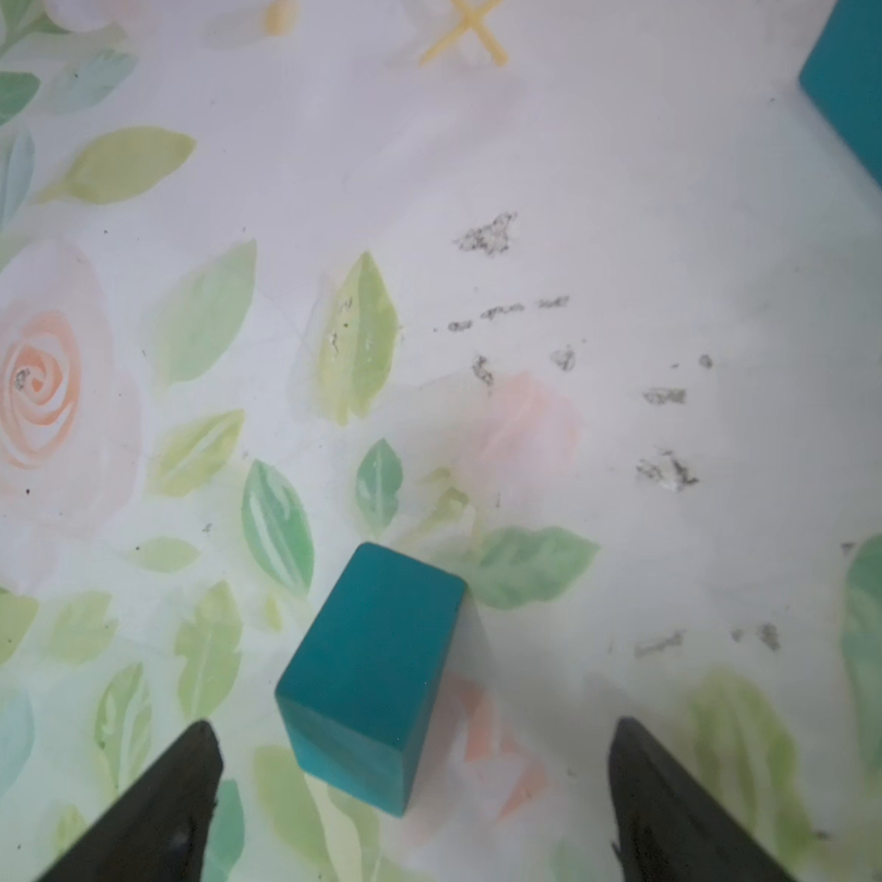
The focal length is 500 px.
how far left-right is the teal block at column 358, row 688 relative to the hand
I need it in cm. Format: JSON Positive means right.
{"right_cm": -1.2}
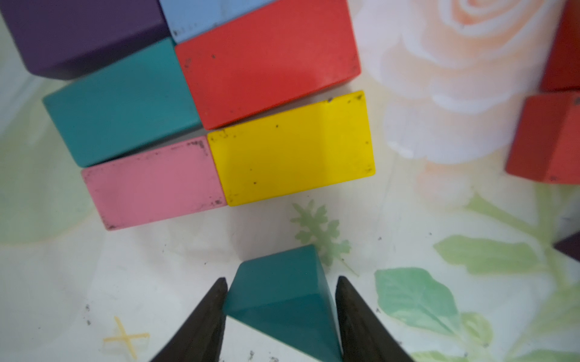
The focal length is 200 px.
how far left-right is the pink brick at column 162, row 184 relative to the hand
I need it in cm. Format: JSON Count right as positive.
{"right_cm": -5.1}
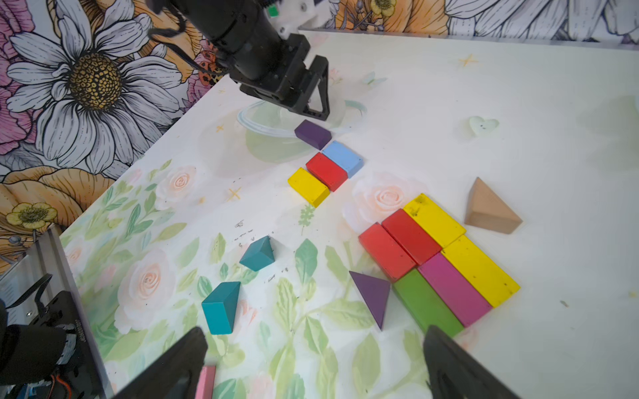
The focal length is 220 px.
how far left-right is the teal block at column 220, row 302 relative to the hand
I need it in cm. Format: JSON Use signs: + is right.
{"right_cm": -10.9}
